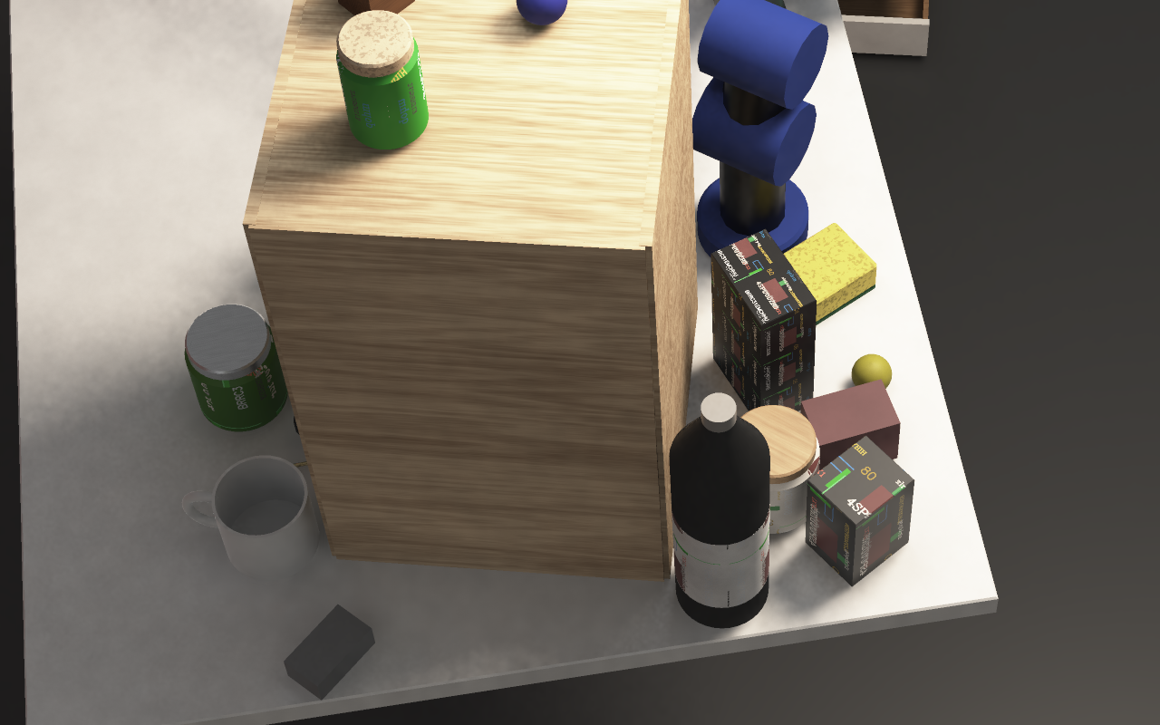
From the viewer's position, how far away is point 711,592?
7.737ft

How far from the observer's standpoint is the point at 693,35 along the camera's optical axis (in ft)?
9.270

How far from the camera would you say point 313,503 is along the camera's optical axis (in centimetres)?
251.5

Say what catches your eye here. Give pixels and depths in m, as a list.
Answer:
- ball (871, 370): 2.521 m
- box (762, 323): 2.389 m

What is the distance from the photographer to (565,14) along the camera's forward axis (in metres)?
2.151

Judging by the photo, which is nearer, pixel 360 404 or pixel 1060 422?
pixel 360 404

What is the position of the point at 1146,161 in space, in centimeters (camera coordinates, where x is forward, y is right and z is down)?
(387.5, 85.1, -30.2)

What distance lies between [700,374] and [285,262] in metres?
0.621

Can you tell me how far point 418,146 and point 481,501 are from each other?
0.412 metres

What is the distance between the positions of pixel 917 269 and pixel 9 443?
1341 mm

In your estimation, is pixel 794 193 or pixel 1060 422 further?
pixel 1060 422

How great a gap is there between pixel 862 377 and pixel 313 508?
54.9cm

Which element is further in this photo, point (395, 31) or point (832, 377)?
point (832, 377)

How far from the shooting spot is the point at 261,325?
250.8 centimetres

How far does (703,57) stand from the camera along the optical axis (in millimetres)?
2450

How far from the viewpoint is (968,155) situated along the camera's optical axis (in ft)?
12.796

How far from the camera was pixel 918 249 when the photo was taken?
12.489 feet

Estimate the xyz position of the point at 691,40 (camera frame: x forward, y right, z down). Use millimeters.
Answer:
(2822, 121, -352)
